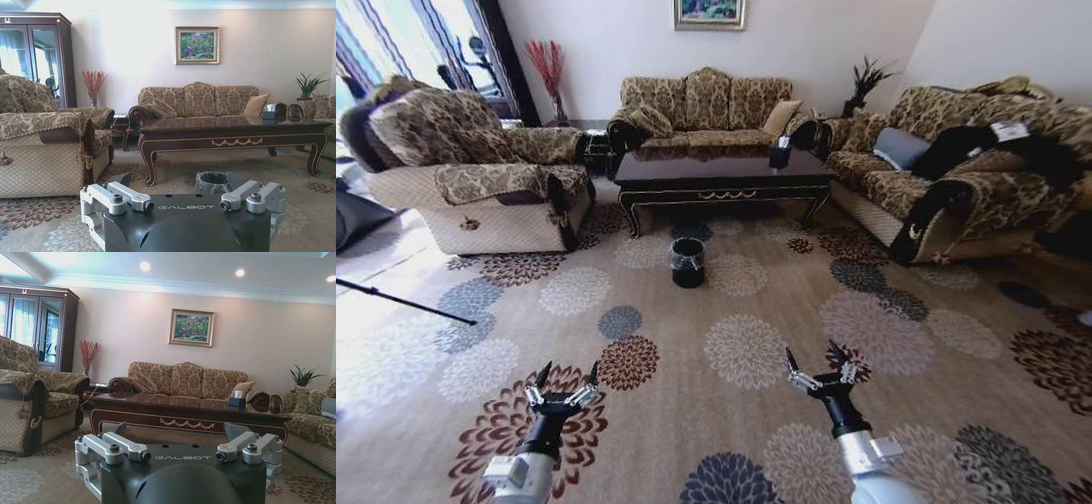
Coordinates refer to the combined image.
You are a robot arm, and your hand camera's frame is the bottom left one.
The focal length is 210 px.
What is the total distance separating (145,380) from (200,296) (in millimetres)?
1926

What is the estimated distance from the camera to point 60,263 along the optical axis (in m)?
3.45

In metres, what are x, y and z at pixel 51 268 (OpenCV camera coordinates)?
(-2.050, -1.986, 3.641)

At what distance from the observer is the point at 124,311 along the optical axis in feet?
12.47

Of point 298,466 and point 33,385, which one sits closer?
point 33,385

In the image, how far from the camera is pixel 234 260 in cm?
297.9

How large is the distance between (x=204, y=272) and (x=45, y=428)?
125.40 inches

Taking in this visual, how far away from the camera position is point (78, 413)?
2384 millimetres

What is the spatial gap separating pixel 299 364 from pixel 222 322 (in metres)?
1.56

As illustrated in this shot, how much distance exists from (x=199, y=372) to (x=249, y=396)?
0.94 metres

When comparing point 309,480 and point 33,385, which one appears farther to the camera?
point 309,480

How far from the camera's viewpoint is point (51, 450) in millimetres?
1781

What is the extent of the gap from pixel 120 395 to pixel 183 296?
250.6cm

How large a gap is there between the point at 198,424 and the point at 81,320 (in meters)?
3.18

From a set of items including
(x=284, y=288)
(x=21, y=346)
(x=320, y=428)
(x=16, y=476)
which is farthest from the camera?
(x=284, y=288)

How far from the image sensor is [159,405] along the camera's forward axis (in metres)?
1.70

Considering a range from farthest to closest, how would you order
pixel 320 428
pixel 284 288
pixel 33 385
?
1. pixel 284 288
2. pixel 320 428
3. pixel 33 385

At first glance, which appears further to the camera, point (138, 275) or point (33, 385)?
point (138, 275)

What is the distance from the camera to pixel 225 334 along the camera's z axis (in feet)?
12.20

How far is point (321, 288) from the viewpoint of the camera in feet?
11.57

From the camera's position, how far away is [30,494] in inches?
45.30

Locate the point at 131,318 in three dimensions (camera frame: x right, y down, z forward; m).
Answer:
(-0.642, -1.118, 3.798)

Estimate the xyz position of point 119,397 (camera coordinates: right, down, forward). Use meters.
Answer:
(-0.420, 0.169, 1.889)
